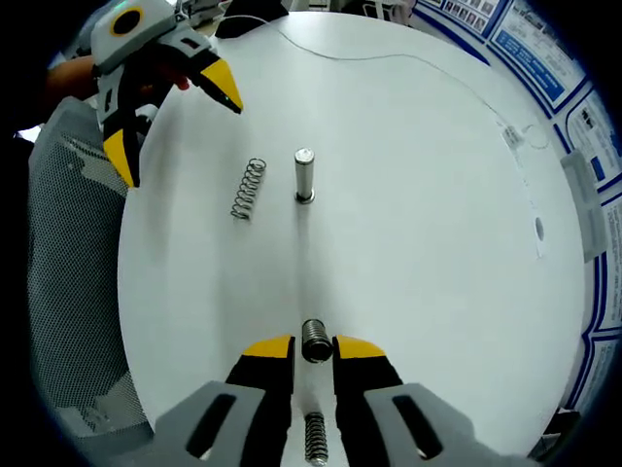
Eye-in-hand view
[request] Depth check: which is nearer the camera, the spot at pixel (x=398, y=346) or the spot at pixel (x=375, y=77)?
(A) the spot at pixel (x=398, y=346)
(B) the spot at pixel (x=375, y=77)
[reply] (A)
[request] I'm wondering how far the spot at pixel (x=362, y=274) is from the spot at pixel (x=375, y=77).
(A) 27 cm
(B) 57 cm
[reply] (A)
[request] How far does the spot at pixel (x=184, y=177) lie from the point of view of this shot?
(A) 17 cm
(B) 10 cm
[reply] (A)
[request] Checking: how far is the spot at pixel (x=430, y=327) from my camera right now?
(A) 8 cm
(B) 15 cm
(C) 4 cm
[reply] (B)
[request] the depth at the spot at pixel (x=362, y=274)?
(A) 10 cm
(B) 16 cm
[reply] (B)
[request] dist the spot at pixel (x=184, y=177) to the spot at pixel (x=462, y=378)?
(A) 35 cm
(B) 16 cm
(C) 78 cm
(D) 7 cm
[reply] (A)
